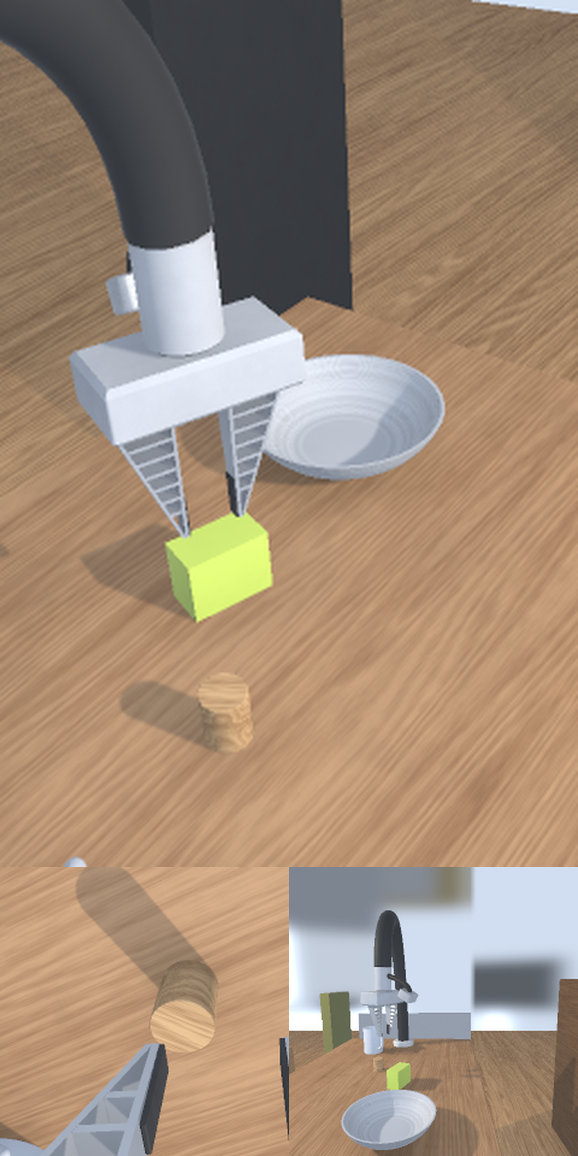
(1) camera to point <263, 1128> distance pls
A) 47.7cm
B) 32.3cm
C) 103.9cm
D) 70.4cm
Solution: B)
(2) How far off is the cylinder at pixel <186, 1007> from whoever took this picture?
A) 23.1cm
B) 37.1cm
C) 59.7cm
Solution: A)
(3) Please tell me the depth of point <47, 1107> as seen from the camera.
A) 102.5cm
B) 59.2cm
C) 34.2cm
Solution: C)
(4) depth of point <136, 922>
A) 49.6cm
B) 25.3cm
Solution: B)
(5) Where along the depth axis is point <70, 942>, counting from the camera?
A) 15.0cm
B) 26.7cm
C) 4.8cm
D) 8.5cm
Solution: B)
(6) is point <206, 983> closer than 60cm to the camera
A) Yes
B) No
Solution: A)
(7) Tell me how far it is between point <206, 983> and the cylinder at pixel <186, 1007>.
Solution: 2.4cm
